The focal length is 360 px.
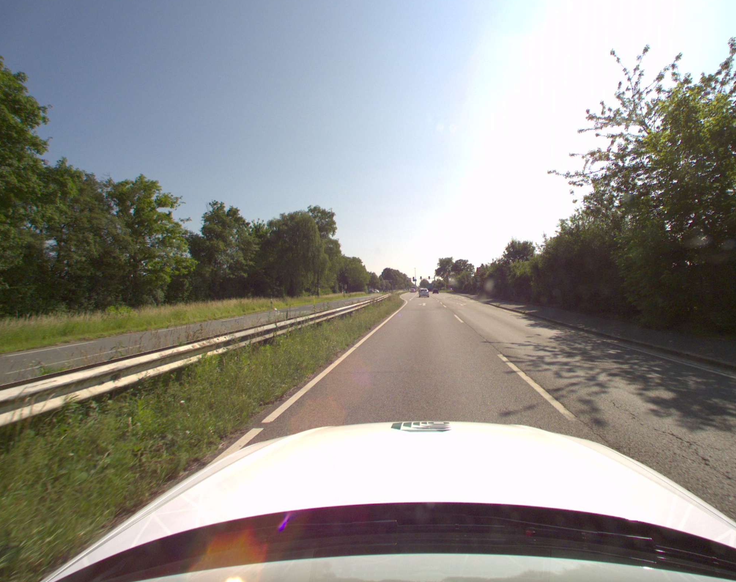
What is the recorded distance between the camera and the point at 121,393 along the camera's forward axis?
4.59 m

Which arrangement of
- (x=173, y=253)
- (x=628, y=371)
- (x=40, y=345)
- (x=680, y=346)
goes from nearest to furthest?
(x=628, y=371), (x=680, y=346), (x=40, y=345), (x=173, y=253)

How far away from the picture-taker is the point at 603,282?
600 inches

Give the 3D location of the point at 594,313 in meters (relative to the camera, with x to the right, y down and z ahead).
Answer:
(11.02, 1.09, 15.85)

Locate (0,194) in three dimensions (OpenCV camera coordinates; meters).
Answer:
(-14.15, -3.75, 16.03)

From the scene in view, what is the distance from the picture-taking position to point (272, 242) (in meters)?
58.2

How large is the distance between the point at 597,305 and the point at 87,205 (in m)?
35.0

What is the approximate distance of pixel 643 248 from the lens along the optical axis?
32.9ft

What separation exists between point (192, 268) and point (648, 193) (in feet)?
124

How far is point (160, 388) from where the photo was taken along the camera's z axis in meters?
4.38

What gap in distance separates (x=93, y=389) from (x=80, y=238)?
29005mm

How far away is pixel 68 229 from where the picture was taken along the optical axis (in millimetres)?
27954

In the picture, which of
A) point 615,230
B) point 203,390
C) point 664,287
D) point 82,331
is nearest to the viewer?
point 203,390

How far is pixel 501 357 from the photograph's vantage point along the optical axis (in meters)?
7.48

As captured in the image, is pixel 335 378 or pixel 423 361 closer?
pixel 335 378

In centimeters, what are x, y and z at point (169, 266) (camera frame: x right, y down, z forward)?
(-1912, -235, 3808)

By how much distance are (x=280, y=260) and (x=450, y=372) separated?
52701 mm

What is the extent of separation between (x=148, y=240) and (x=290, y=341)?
33.5 m

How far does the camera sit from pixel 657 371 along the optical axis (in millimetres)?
5902

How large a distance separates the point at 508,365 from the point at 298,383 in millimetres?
3897

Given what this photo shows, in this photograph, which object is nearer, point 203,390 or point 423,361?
point 203,390

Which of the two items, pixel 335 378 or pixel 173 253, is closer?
pixel 335 378

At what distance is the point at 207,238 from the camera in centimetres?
4785
